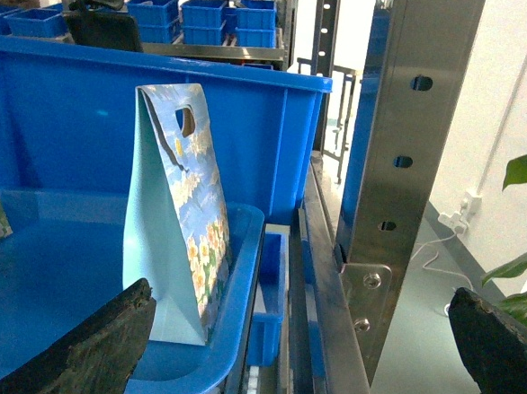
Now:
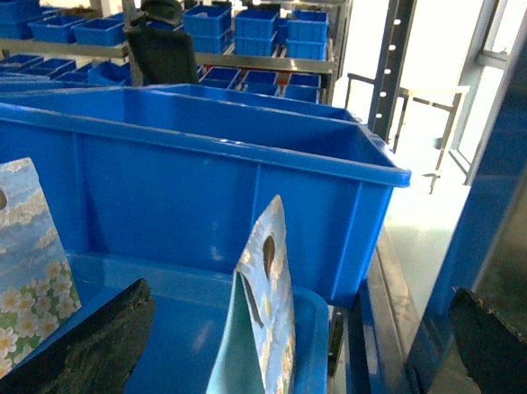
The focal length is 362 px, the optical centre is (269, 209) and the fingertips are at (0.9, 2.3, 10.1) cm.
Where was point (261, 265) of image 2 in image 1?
[171, 109]
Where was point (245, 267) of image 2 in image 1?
[149, 90]
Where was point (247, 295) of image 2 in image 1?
[150, 113]
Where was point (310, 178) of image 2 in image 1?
[239, 92]
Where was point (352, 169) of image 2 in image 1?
[275, 76]
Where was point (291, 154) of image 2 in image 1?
[218, 65]
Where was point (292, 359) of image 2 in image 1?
[224, 246]
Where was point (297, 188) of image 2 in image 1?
[227, 102]
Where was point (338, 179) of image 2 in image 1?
[264, 89]
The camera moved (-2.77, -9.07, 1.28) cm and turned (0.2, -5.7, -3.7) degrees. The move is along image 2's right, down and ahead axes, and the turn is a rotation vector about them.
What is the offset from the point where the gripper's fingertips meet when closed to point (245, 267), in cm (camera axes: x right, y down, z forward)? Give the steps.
Same point in image 1: (149, 90)
Lens distortion: small
Without the rotation = (149, 90) rotated by (-0.2, 5.7, 3.7) degrees = (195, 88)
Shift in y = 88 - 267 = -179 px
Pixels from centre = 88 - 209 = -121 px
Depth = (focal length * move down - pixels from centre * move ahead) / shift = (362 * (-9.07) - (-121) * 1.28) / (-179) = (-3283.34 - (-154.88)) / (-179) = -3128.46 / (-179) = 17.5 cm
Right of the camera = (x - centre x) * depth / focal length = (245 - 269) * 17.5 / 362 = -1.2 cm
Down from the camera = (y - centre y) * depth / focal length = (267 - 209) * 17.5 / 362 = 2.8 cm
From the fingertips = (right, down, depth) - fingertips = (-1.2, 2.8, 17.5) - (0.9, 2.3, 10.1) = (-2.1, 0.5, 7.4) cm
If I closed now, would that point be between the fingertips? no
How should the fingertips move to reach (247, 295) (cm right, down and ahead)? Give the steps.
Same point in image 1: (150, 113)
Lens distortion: small
Without the rotation = (150, 113) rotated by (-0.2, 5.7, 3.7) degrees = (195, 111)
Shift in y = 111 - 295 = -184 px
Pixels from centre = 111 - 209 = -98 px
Depth = (focal length * move down - pixels from centre * move ahead) / shift = (362 * (-9.07) - (-98) * 1.28) / (-184) = (-3283.34 - (-125.44)) / (-184) = -3157.9 / (-184) = 17.2 cm
Right of the camera = (x - centre x) * depth / focal length = (247 - 269) * 17.2 / 362 = -1.0 cm
Down from the camera = (y - centre y) * depth / focal length = (295 - 209) * 17.2 / 362 = 4.1 cm
From the fingertips = (right, down, depth) - fingertips = (-1.0, 4.1, 17.2) - (0.9, 2.3, 10.1) = (-1.9, 1.8, 7.1) cm
If I closed now, would that point be between the fingertips? no
